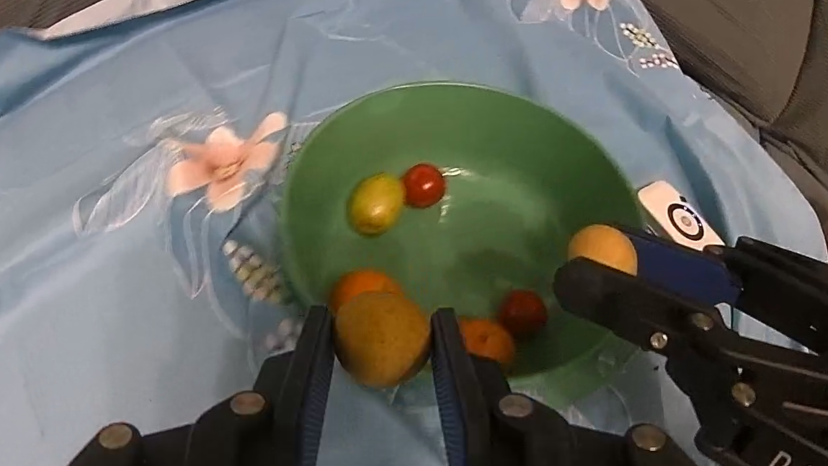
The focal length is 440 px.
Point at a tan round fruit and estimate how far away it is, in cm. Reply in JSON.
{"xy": [383, 348], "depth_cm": 10.3}
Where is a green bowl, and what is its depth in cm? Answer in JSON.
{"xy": [537, 150], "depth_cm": 29.6}
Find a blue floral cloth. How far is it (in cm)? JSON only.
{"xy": [98, 287], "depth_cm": 25.6}
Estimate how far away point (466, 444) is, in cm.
7.0
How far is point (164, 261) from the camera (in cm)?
27.5
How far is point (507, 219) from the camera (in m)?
0.31
